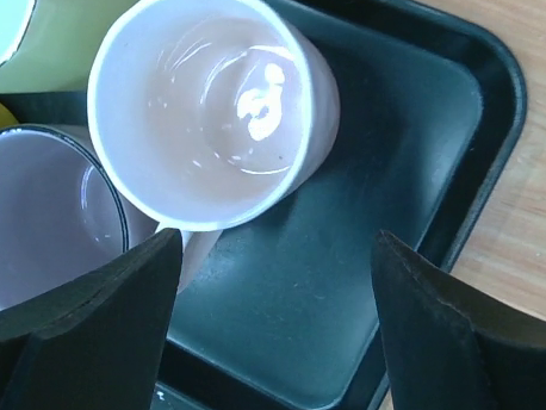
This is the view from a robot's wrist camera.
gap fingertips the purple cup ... 0.15 m
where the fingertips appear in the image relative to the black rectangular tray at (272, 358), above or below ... above
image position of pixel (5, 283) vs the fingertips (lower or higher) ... lower
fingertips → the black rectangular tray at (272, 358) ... 0.15 m
